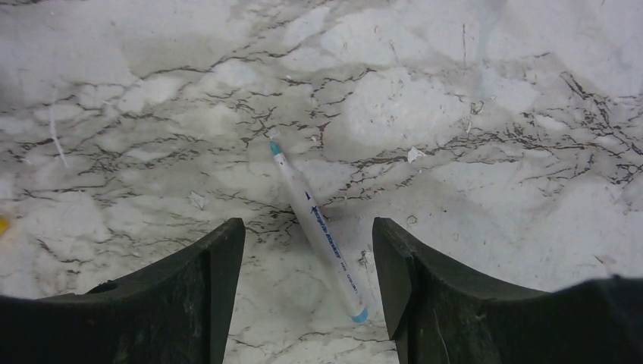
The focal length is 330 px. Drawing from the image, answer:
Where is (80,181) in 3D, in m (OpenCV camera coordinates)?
(-0.133, -0.001, 0.178)

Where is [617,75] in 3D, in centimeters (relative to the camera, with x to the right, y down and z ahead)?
(16.4, -6.1, 18.1)

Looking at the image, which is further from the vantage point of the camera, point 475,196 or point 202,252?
point 475,196

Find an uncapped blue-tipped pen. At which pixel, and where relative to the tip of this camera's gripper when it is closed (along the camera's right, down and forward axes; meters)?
[315, 227], offset (0.002, 0.006, 0.037)

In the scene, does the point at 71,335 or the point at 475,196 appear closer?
the point at 71,335

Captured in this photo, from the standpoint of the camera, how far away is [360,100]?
17.8 cm

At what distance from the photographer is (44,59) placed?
6.61 inches

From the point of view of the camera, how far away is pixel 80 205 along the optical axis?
179 millimetres

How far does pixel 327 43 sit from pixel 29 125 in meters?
0.16

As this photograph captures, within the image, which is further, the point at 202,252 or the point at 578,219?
the point at 578,219

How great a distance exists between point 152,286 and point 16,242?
0.561 feet

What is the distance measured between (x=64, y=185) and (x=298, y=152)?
0.425 ft

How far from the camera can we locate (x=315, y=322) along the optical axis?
195mm

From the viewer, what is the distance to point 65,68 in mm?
169

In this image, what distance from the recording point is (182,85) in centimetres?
17.3

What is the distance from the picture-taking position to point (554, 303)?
0.132 ft

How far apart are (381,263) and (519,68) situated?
0.14 meters

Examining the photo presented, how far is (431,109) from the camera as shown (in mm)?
180
